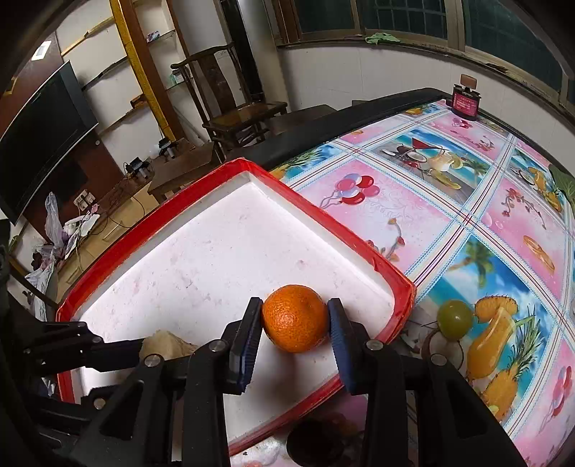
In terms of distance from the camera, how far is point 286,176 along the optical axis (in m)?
0.228

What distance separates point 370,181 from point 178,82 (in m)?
1.827

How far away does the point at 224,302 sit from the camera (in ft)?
0.488

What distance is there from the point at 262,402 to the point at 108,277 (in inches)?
8.09

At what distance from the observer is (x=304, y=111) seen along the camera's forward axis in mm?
1019

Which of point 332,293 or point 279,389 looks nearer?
point 279,389

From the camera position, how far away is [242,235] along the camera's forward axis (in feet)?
0.601

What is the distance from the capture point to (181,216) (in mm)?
205

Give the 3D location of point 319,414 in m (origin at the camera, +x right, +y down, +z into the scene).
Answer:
(0.015, 0.095, 0.099)

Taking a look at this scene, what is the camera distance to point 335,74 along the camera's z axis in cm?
118.2

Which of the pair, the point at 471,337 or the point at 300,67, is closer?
the point at 471,337

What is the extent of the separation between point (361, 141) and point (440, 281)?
0.197 metres

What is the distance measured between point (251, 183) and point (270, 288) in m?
0.125

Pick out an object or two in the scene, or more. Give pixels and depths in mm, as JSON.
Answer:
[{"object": "tan fruit", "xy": [161, 343], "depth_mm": 96}]

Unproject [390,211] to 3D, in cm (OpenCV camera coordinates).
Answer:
(8.3, -3.1, 17.5)

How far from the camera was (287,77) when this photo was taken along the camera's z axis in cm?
150.7

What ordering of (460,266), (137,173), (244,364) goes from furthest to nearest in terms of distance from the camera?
(137,173), (460,266), (244,364)

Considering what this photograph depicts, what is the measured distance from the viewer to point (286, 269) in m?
0.156
